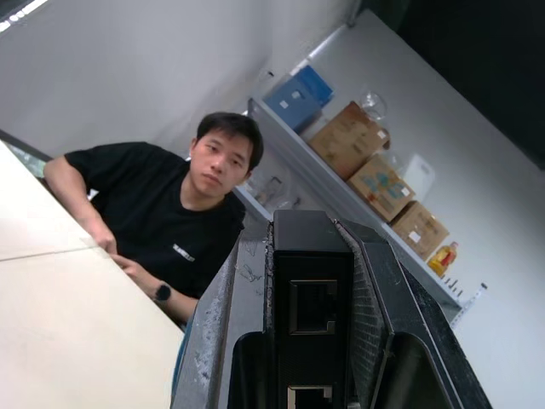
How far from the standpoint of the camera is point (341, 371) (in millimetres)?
79

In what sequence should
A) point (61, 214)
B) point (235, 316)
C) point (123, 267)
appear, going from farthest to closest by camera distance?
point (123, 267) > point (61, 214) > point (235, 316)

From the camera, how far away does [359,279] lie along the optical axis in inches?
2.87

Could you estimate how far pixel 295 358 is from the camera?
0.08m

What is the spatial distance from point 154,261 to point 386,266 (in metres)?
0.94

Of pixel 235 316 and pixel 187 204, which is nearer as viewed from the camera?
pixel 235 316

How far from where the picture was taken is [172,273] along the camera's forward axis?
0.95m

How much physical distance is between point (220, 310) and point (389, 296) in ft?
0.10

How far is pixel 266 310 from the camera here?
6.2 cm

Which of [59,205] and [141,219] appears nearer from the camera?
[59,205]

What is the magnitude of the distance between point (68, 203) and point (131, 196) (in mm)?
166

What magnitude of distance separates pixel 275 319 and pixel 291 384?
1.7 centimetres

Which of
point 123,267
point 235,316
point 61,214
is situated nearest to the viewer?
point 235,316

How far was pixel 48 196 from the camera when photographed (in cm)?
63.7

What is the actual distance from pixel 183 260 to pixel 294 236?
922 millimetres

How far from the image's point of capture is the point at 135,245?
0.94 meters

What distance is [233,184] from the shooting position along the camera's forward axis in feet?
3.12

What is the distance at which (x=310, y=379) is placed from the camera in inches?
3.10

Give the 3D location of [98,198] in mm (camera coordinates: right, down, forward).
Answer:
(-497, -19, 951)

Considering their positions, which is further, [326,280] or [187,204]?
[187,204]

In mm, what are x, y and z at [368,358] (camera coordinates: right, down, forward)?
(19, 30, 65)

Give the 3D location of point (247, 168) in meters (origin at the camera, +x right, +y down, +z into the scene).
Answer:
(-0.072, -0.107, 0.959)
